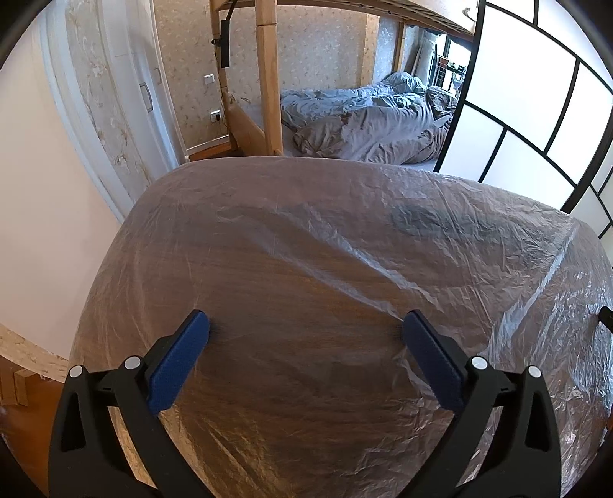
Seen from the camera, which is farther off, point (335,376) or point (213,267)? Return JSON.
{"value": "point (213,267)"}
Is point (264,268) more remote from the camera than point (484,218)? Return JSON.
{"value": false}
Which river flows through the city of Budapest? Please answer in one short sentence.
The Danube flows through Budapest.
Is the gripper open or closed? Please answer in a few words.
The gripper is open.
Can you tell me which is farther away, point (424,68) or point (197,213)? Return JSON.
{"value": "point (424,68)"}
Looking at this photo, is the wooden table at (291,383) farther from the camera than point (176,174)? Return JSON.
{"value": false}
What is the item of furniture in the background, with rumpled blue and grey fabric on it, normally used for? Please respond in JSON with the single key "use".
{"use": "sleeping"}
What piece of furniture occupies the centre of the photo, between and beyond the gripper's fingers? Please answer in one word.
Table
